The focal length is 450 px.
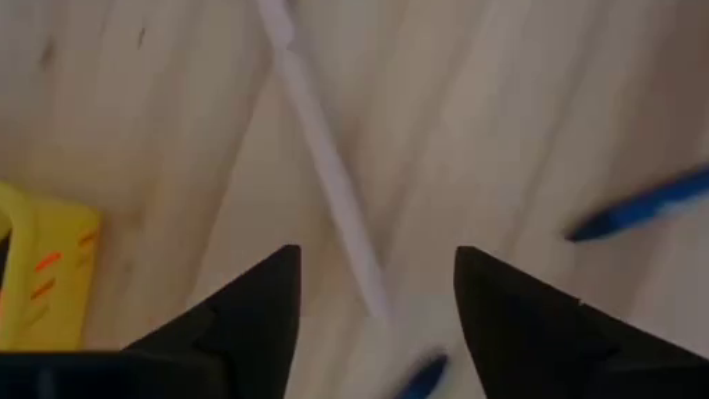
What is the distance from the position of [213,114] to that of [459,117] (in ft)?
0.256

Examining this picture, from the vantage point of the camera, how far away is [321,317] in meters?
0.149

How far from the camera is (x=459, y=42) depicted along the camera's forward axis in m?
0.142

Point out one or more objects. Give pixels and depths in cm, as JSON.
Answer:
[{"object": "blue pen", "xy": [676, 189], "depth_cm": 14.8}, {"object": "yellow bin", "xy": [36, 259], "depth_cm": 9.4}, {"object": "pale thin stick", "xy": [313, 120], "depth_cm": 14.2}]

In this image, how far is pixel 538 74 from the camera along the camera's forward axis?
0.476 feet

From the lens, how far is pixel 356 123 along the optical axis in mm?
143

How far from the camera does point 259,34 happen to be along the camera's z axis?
138 millimetres

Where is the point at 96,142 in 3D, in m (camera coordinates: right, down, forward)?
(-0.081, -0.018, 0.138)

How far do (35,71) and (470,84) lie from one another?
13.5 cm

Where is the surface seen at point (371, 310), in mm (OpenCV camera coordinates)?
(6, 37, 150)

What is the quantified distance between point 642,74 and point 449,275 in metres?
0.091

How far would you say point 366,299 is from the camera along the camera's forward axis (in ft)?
0.490

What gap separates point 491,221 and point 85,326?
137 mm

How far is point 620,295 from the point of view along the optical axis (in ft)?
0.510

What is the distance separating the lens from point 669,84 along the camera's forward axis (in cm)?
14.9
